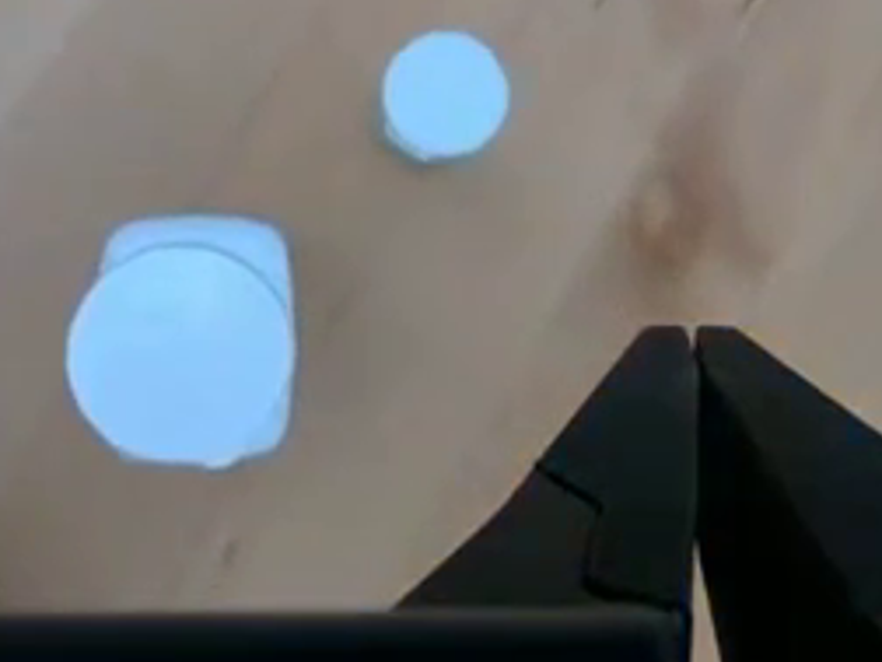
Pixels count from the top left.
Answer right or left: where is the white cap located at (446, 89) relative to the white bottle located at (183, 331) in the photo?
Right.
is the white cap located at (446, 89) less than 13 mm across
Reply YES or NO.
NO.
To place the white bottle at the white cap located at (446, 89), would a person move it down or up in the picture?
Up.
